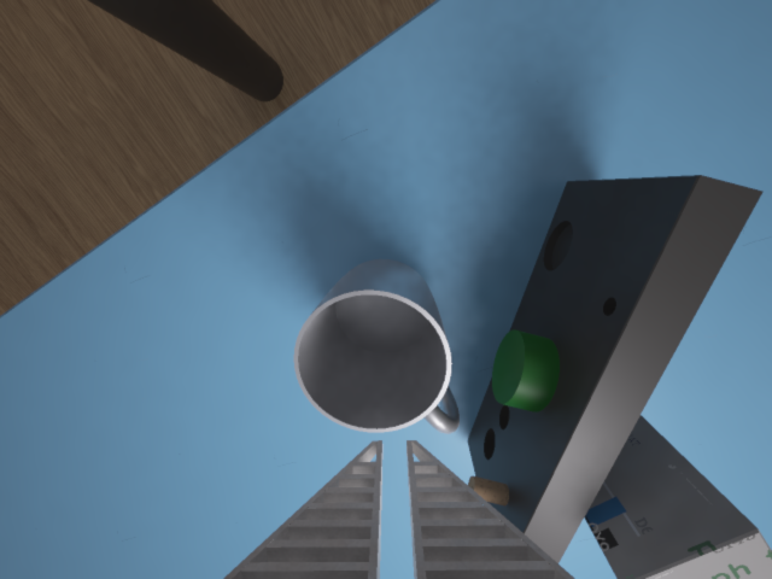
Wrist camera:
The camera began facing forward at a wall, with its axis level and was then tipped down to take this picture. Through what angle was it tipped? approx. 73°
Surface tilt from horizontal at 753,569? approx. 0°
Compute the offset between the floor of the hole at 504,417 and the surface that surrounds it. approx. 0.6 cm
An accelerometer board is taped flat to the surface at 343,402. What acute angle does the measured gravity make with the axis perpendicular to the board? approx. 90°
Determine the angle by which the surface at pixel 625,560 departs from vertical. approx. 0°
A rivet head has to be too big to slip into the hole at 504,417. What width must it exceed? approx. 1.5 cm
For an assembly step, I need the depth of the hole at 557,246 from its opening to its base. approx. 0.5 cm
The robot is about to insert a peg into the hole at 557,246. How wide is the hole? approx. 3.0 cm
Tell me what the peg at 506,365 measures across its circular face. approx. 3.9 cm
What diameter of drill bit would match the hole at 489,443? approx. 1.9 cm
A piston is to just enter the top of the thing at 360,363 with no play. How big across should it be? approx. 7.0 cm
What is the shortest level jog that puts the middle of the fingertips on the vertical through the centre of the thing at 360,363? approx. 1.3 cm
